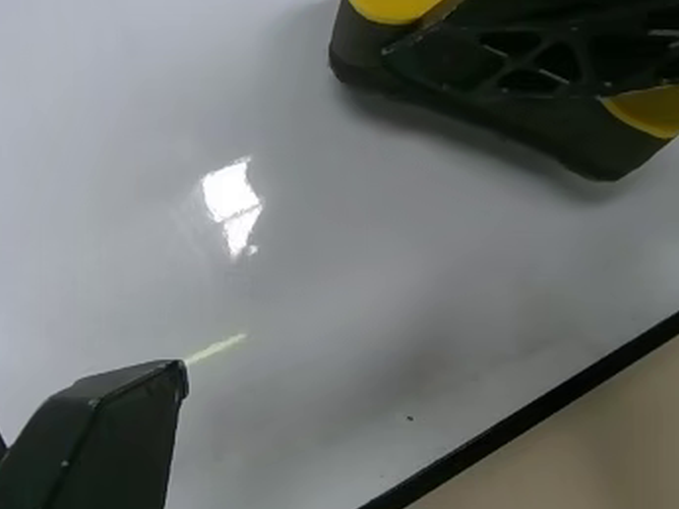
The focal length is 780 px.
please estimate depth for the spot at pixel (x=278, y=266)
about 6.1 inches

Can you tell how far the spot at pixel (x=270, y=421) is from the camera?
about 5.8 inches

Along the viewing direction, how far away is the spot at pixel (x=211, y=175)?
about 6.1 inches

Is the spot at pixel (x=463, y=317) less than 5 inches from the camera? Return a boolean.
false

